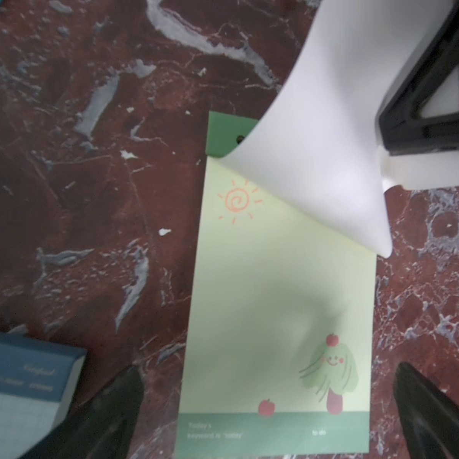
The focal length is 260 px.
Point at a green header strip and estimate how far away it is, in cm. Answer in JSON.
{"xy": [240, 434], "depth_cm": 11.1}
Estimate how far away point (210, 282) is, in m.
0.115
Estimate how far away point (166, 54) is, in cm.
13.7
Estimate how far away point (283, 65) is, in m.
0.149
